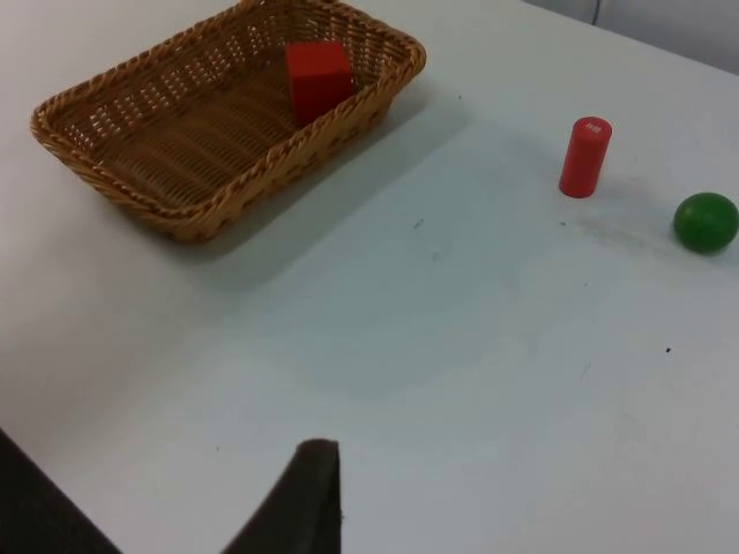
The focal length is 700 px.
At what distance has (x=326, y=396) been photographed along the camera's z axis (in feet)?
1.482

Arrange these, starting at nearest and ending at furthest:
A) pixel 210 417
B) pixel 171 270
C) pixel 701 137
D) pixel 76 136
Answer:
pixel 210 417, pixel 171 270, pixel 76 136, pixel 701 137

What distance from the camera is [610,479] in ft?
1.348

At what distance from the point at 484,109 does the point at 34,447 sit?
463mm

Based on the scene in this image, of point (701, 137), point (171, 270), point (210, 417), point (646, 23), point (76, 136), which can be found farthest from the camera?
point (646, 23)

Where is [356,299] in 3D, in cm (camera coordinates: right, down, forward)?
(-0.9, 0.2, 50.5)

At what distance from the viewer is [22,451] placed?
1.415 ft

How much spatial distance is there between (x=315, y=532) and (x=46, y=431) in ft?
1.347

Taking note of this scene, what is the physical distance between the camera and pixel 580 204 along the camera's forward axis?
1.852ft

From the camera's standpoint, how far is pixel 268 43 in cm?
67.8

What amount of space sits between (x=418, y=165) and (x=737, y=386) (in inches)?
11.65

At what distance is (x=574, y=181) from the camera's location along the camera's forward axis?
1.835ft

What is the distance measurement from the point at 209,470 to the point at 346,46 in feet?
1.366

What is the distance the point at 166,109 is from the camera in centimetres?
62.3

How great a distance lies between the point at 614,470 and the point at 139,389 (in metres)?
0.299

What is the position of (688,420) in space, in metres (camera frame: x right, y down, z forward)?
(0.196, 0.076, 0.435)

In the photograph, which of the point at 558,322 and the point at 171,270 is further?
the point at 171,270

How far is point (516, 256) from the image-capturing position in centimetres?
52.9

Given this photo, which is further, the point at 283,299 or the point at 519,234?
the point at 519,234

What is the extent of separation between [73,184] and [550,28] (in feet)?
1.630

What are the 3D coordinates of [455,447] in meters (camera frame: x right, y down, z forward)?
(0.053, 0.091, 0.427)

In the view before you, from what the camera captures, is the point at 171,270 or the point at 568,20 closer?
the point at 171,270

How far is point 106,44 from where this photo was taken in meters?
0.736
